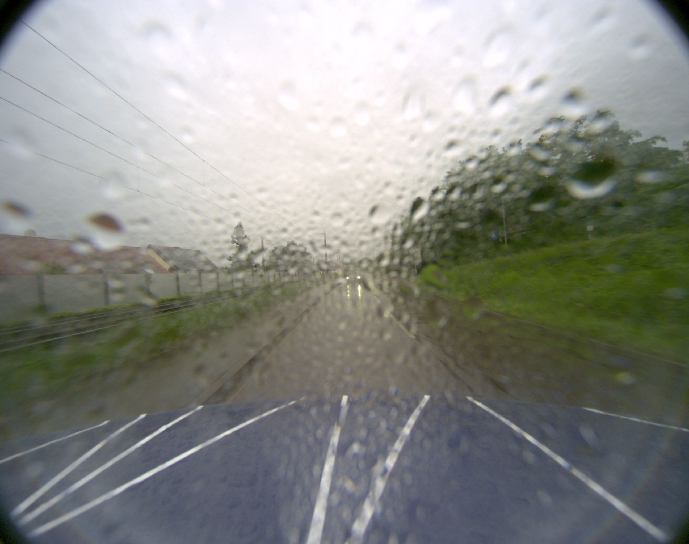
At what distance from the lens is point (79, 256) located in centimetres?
2503

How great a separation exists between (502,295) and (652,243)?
3883 millimetres

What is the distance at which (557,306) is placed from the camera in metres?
6.62

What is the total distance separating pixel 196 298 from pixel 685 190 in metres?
27.8

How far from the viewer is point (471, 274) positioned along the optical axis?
10912 mm

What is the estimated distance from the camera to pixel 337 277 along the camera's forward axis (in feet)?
152

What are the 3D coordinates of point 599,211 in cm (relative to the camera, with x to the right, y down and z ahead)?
(1917, -475, 1831)

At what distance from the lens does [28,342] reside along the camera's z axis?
294 inches

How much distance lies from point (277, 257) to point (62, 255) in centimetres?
2689

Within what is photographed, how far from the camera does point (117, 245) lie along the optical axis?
30703mm

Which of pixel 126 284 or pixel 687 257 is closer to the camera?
pixel 687 257

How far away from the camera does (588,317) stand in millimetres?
5495

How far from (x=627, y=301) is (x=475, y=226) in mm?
25393

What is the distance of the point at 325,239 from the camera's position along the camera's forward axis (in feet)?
115

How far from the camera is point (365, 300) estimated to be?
13.3 m

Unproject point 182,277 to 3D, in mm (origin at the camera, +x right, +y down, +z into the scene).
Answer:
(-11991, 245, 17725)

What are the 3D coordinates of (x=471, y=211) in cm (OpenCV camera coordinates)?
(1212, -606, 2335)

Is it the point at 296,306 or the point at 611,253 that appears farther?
the point at 296,306

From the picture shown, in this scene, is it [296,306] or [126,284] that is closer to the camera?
[296,306]

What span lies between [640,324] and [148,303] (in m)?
20.1

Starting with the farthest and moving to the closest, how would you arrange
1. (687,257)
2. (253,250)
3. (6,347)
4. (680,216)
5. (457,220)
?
(253,250), (457,220), (680,216), (6,347), (687,257)

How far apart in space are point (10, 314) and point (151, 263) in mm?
27416

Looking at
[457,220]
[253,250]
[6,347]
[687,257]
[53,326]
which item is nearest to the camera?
[687,257]
